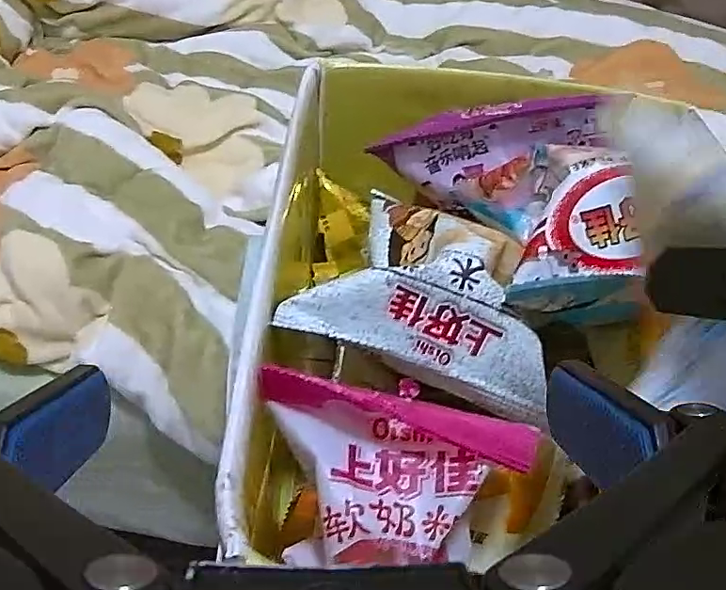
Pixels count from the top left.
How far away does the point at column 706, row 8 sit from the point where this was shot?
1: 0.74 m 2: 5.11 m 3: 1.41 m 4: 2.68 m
3
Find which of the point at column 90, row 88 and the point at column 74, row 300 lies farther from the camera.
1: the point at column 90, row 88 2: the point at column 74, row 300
1
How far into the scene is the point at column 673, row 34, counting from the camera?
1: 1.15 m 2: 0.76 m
1
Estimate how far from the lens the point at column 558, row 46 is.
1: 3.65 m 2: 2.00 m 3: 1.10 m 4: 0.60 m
3
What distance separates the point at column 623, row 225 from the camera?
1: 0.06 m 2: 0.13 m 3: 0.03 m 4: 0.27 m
4
